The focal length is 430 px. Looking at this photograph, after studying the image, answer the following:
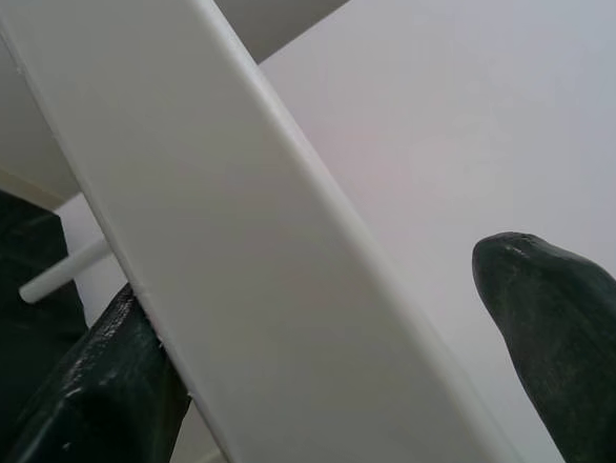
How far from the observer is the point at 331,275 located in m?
0.066

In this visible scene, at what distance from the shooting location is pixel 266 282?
0.067 m

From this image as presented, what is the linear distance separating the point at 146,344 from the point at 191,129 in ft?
0.116

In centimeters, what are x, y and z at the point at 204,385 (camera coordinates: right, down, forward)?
(-1.6, 2.4, 6.8)

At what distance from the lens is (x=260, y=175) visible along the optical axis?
68 millimetres

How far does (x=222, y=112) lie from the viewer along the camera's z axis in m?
0.072

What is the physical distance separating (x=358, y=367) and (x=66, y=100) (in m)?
0.070

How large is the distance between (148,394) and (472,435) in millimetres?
49

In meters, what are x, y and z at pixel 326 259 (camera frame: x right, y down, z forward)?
(0.003, 0.004, 0.066)

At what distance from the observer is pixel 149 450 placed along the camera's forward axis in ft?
0.217

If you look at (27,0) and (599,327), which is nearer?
(599,327)

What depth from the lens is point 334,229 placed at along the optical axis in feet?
0.219

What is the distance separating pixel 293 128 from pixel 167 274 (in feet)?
0.105

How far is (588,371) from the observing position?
6.2cm

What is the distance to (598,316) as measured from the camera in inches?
2.41

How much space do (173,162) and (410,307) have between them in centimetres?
4.5

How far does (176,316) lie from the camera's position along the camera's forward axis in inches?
2.72

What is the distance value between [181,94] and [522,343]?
77 millimetres

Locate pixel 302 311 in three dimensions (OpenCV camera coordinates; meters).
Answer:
(-0.001, 0.012, 0.066)
